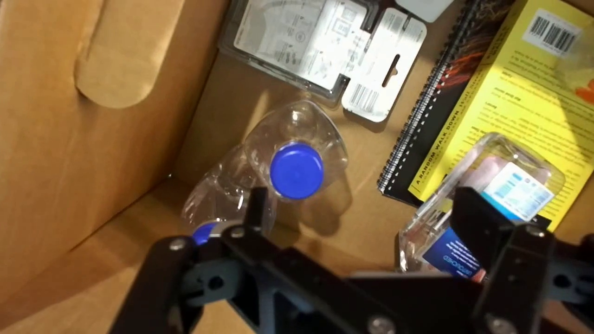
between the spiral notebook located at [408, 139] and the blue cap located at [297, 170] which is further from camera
The spiral notebook is farther.
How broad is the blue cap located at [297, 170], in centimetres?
3.1 cm, roughly.
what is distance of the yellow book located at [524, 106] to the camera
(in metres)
0.311 m or so.
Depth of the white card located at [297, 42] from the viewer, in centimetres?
32.1 cm or so.
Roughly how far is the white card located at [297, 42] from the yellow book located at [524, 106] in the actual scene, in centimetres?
Close to 21.7 cm.
